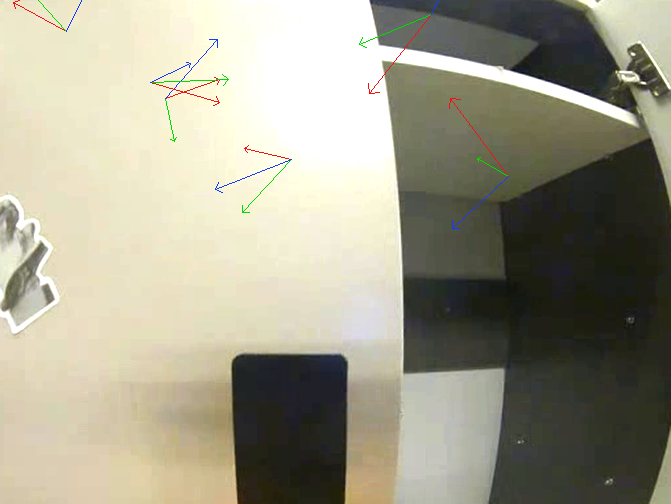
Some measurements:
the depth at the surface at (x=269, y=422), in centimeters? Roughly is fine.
10
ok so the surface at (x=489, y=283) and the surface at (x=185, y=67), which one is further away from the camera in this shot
surface at (x=489, y=283)
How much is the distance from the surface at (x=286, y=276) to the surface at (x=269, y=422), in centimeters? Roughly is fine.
7
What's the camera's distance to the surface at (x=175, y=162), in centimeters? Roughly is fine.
16
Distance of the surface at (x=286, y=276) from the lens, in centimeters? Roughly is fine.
16
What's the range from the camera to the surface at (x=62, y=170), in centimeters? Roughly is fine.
15
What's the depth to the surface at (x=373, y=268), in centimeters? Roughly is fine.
17
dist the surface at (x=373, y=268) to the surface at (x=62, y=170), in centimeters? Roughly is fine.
14
